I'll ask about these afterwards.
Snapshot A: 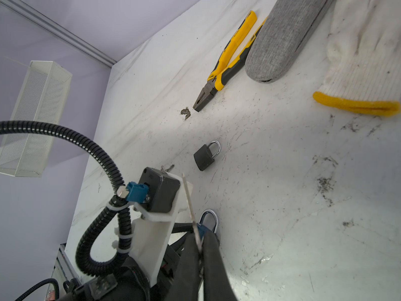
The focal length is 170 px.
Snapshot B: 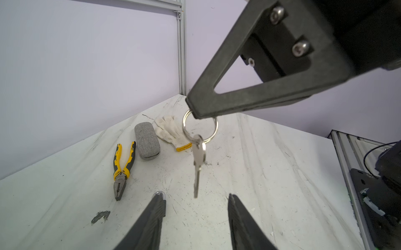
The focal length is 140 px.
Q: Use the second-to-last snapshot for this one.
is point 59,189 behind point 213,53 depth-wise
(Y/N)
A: Y.
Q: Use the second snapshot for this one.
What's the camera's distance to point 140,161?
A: 0.395m.
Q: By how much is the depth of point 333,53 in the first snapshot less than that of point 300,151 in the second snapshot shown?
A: 0.263m.
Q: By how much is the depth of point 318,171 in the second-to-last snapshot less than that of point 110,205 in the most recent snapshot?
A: 0.111m.
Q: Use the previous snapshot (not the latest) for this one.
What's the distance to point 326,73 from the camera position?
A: 0.190m.
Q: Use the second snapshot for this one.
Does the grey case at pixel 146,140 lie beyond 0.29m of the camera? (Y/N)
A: Y.
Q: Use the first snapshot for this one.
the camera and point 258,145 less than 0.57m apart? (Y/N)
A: Y.
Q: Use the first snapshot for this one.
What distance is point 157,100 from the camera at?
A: 0.423m.
